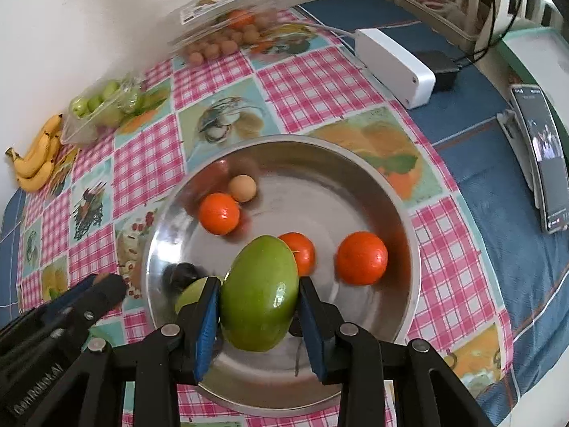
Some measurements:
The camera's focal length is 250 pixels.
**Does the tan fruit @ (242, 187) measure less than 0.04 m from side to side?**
Yep.

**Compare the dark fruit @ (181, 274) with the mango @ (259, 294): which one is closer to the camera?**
The mango.

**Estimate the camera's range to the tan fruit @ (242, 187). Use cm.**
22.0 cm.

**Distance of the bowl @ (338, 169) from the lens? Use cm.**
19.7 cm.

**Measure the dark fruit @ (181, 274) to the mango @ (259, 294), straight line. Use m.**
0.130 m.

